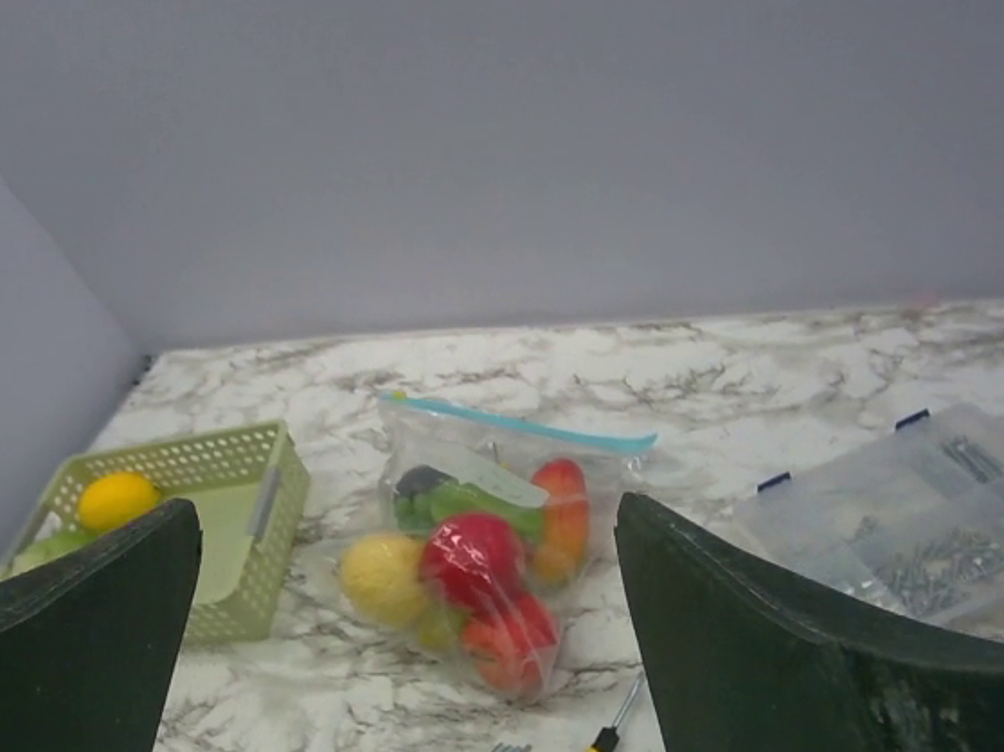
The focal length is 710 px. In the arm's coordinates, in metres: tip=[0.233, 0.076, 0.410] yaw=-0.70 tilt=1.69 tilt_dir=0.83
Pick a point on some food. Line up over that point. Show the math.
Food: at (475, 562)
Going straight down, the gripper lands: below the image
Offset right in the image ≈ -0.058 m
Offset up in the image ≈ 0.199 m
Image right, in the arm's axes = (cos(yaw), sin(yaw)) = (cos(-0.70), sin(-0.70)) = (0.765, -0.644)
Image up, in the arm's axes = (-sin(yaw), cos(yaw)) = (0.644, 0.765)
Move = offset right * image right + offset up * image up = -0.058 * (0.765, -0.644) + 0.199 * (0.644, 0.765) = (0.084, 0.190) m
Target = tip + move = (0.233, 0.076) + (0.084, 0.190) = (0.317, 0.266) m
Length of the move = sqrt(0.084^2 + 0.190^2) = 0.208 m
Lined up already (within 0.02 m)? 0.208 >= 0.02, so no
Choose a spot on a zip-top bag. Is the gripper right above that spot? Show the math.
Zip-top bag: at (484, 522)
Going straight down, the gripper lands: below the image
Offset right in the image ≈ -0.048 m
Offset up in the image ≈ 0.230 m
Image right, in the arm's axes = (cos(yaw), sin(yaw)) = (cos(-0.70), sin(-0.70)) = (0.765, -0.644)
Image up, in the arm's axes = (-sin(yaw), cos(yaw)) = (0.644, 0.765)
Move = offset right * image right + offset up * image up = -0.048 * (0.765, -0.644) + 0.230 * (0.644, 0.765) = (0.111, 0.207) m
Target = tip + move = (0.233, 0.076) + (0.111, 0.207) = (0.344, 0.283) m
Length of the move = sqrt(0.111^2 + 0.207^2) = 0.235 m
Lined up (within 0.02 m)? 0.235 >= 0.02, so no
